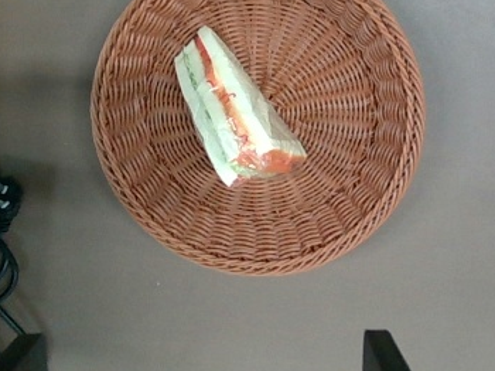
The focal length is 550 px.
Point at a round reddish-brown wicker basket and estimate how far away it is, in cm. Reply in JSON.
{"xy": [327, 53], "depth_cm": 50.8}
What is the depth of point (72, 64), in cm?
53.2
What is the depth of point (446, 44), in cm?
51.3
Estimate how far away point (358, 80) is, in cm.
51.6
